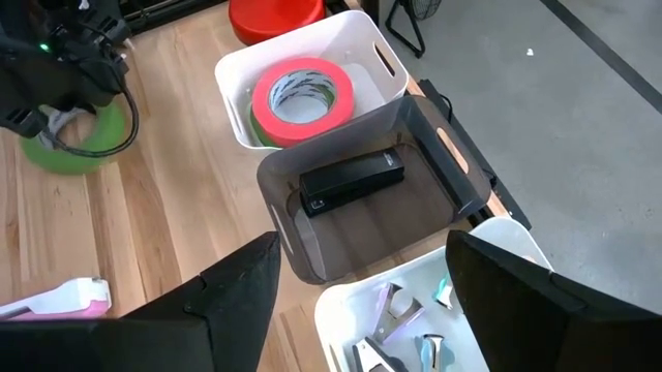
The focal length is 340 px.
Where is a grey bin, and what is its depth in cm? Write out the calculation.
Position in the image: (338, 241)
Opposite edges: (346, 124), (401, 249)
Apparent size = √((401 − 346)² + (249 − 124)²) = 137 px
True size ≈ 14.9 cm
Depth = focal length × true size / apparent size = 340 × 14.9 / 137 = 37.0 cm
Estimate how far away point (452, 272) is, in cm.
10.2
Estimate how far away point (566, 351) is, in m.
0.060
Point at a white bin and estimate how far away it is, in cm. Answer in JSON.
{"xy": [341, 39], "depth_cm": 43.3}
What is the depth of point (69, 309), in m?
0.336
